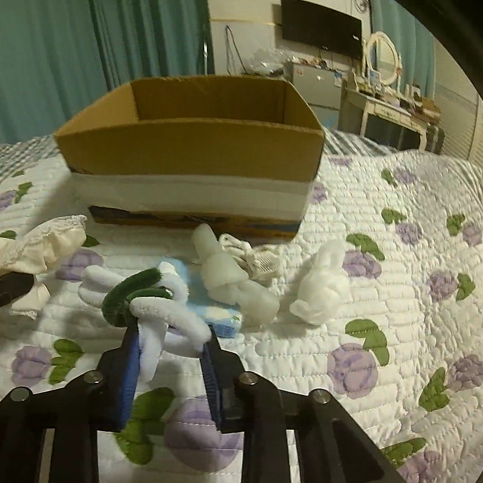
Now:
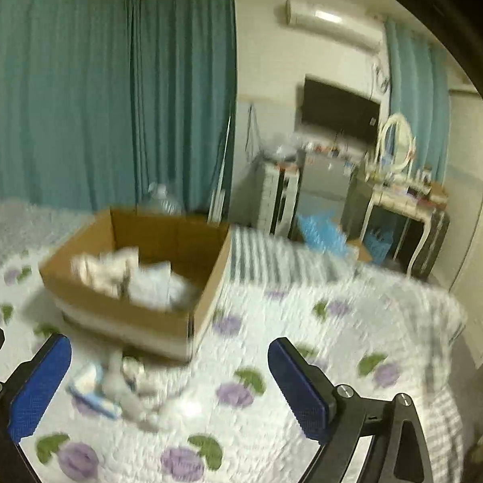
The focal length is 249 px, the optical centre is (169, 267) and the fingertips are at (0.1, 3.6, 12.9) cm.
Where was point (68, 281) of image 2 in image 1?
[113, 129]
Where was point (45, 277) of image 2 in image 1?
[69, 147]
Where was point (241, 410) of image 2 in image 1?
[377, 281]
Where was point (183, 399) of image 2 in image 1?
[324, 271]
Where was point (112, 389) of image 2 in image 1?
[223, 281]
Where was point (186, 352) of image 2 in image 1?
[304, 206]
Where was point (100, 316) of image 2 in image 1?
[168, 175]
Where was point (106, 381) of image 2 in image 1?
[208, 272]
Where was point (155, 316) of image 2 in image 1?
[265, 139]
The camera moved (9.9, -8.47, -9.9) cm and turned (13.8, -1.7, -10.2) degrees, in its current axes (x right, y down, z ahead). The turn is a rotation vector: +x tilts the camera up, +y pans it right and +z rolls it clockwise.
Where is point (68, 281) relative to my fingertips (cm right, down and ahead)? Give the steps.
Match in image 1: (113, 129)
Lens distortion: too large to triangulate
Estimated depth ≈ 27.8 cm
Right of the camera ≈ -12.1 cm
Down from the camera ≈ 1.7 cm
From the fingertips = (right, down, depth) − fingertips = (-12.1, 1.7, 27.8) − (0.1, 3.6, 12.9) = (-12.2, -1.9, 14.9) cm
Between the fingers? no
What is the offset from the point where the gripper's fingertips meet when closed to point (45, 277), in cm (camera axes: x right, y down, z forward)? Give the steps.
Match in image 1: (69, 147)
Lens distortion: too large to triangulate
Estimated depth ≈ 29.8 cm
Right of the camera ≈ -16.5 cm
Down from the camera ≈ 1.4 cm
From the fingertips = (right, down, depth) − fingertips = (-16.5, 1.4, 29.8) − (0.1, 3.6, 12.9) = (-16.6, -2.2, 16.9) cm
Between the fingers? no
